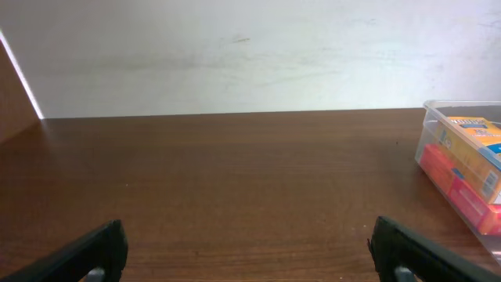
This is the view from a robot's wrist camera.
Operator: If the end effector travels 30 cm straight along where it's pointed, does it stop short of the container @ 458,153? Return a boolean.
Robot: False
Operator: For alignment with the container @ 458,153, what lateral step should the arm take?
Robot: Right by 0.27 m
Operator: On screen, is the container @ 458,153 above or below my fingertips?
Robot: Above
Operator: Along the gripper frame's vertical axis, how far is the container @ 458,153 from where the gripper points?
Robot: Down by 0.09 m
